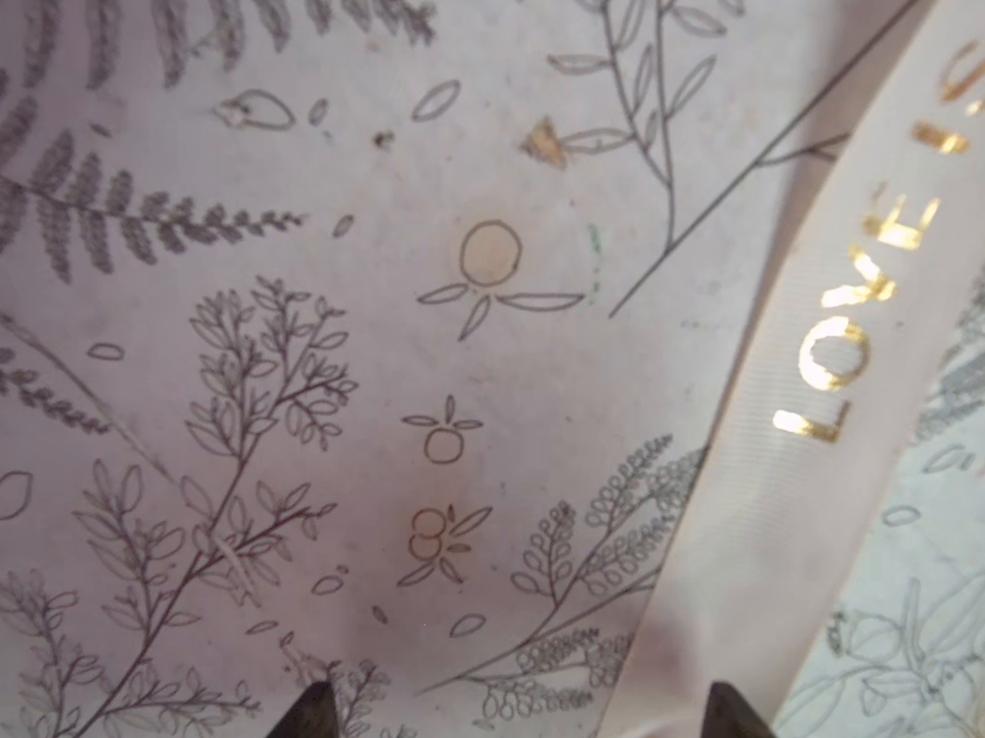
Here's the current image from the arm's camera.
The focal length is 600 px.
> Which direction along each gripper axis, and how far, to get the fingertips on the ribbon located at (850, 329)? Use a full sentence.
To touch the ribbon located at (850, 329), the robot must shift its gripper 4.7 centimetres to the right, 5.5 centimetres up and 1.5 centimetres forward.
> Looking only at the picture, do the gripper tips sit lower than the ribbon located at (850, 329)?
Yes.
